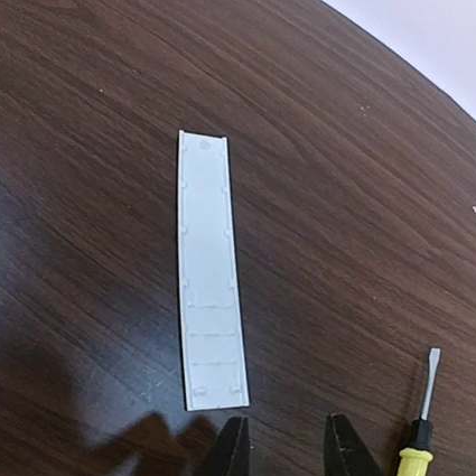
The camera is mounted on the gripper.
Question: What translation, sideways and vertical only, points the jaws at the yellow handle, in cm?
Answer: Translate 7.0 centimeters to the right and 9.7 centimeters down.

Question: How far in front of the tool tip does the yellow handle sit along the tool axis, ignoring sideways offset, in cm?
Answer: That'd be 4.5 centimeters.

